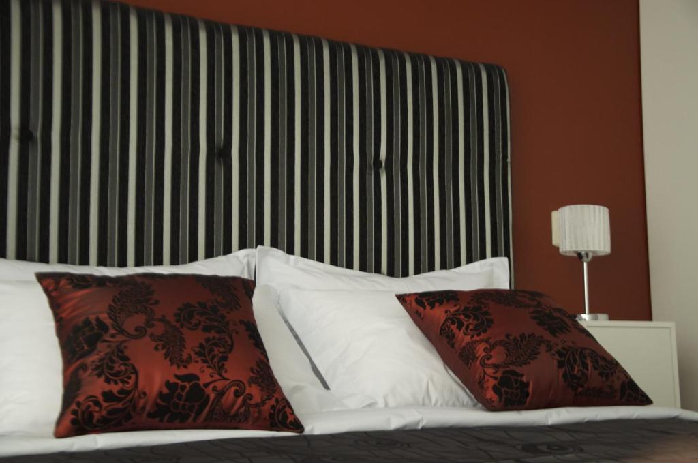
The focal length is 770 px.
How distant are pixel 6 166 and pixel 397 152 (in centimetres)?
127

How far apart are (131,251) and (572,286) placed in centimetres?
185

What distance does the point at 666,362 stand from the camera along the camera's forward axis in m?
2.74

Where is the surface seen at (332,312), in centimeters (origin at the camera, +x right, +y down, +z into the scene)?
(-4, 22, 211)

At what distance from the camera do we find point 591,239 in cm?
287

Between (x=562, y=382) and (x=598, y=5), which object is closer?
(x=562, y=382)

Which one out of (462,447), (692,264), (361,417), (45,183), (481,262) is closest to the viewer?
(462,447)

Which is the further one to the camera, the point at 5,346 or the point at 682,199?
the point at 682,199

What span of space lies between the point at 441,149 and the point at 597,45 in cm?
112

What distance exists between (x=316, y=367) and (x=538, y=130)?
1.64m

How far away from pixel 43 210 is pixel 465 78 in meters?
1.55

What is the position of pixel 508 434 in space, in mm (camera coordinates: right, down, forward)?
(297, 379, 1432)

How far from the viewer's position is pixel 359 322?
206 centimetres

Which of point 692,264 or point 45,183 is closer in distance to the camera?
point 45,183

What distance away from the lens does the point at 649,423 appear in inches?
64.1

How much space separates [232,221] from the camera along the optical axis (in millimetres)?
2441

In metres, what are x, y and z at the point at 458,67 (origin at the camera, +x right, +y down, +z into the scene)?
(0.41, -0.61, 2.84)

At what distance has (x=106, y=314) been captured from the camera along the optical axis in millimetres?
1558

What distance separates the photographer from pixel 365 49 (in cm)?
271

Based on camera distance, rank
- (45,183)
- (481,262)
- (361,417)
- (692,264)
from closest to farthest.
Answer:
(361,417), (45,183), (481,262), (692,264)

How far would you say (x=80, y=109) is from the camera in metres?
2.28

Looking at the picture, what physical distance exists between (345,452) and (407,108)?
5.65 ft

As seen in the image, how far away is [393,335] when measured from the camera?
2000mm
